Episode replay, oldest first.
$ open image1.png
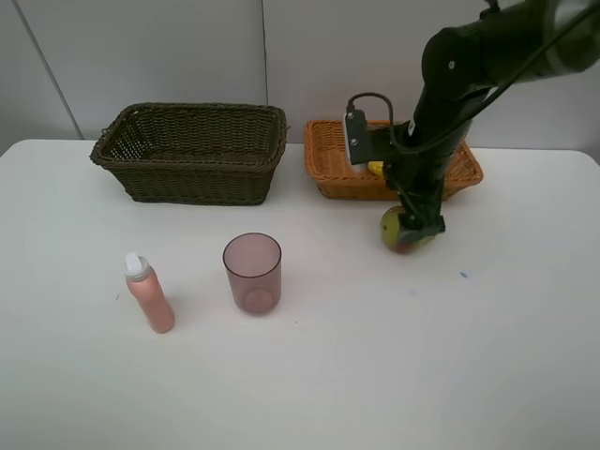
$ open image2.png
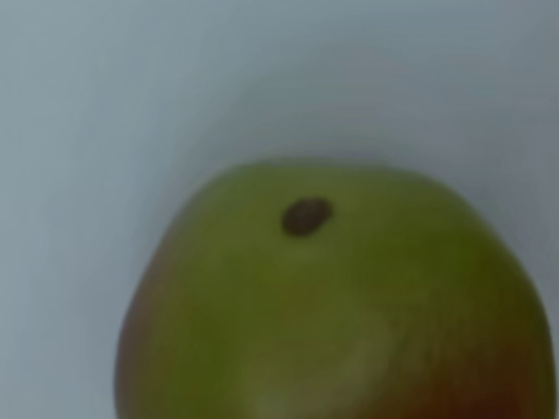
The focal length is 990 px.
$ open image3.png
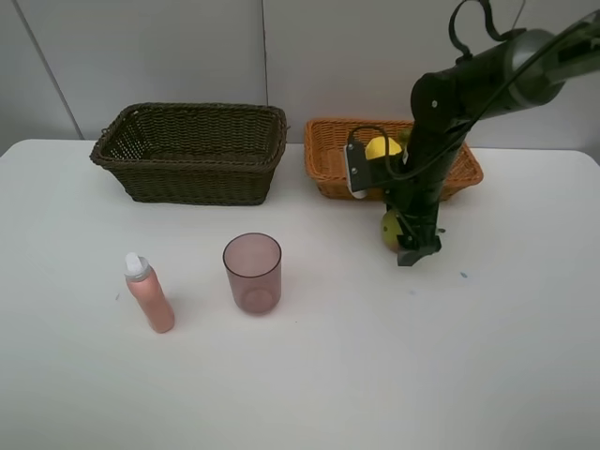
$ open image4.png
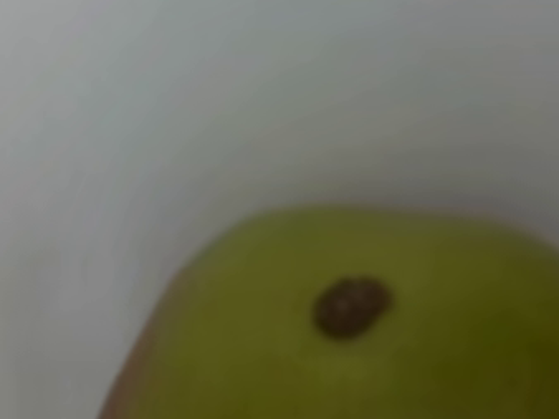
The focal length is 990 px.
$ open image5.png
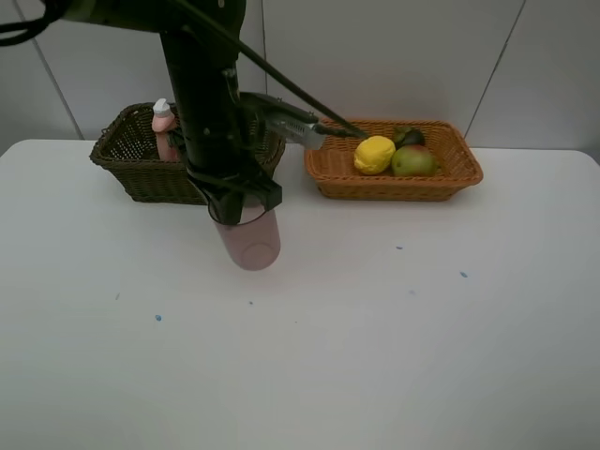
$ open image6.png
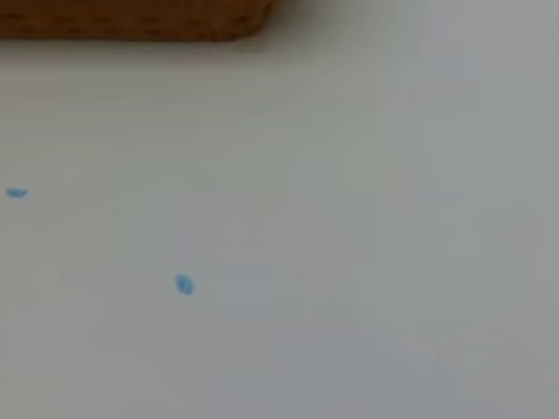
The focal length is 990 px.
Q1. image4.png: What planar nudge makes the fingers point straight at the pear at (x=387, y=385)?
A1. right 0.6 centimeters, then up 1.7 centimeters

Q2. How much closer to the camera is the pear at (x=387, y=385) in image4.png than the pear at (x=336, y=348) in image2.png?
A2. 4.6 centimeters

